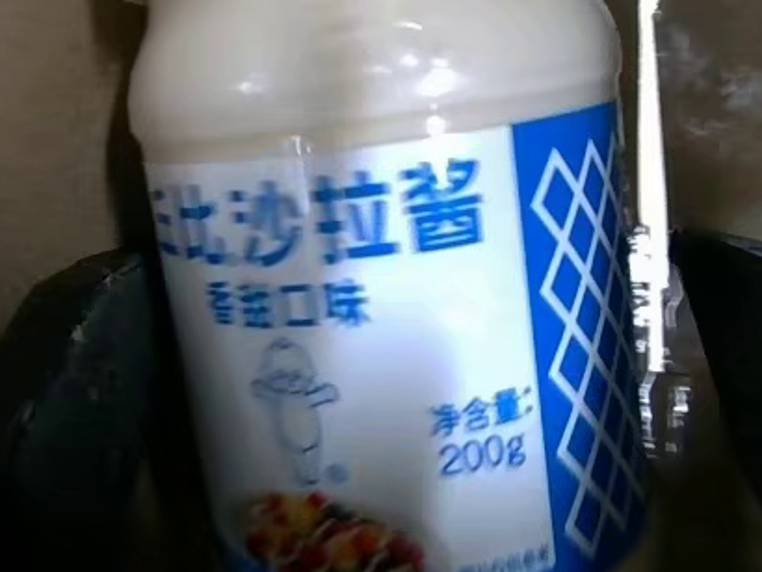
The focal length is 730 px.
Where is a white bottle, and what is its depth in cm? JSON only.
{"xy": [376, 78], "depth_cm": 6.6}
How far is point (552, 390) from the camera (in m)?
0.071
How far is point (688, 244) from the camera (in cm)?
9.2
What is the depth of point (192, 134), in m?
0.074
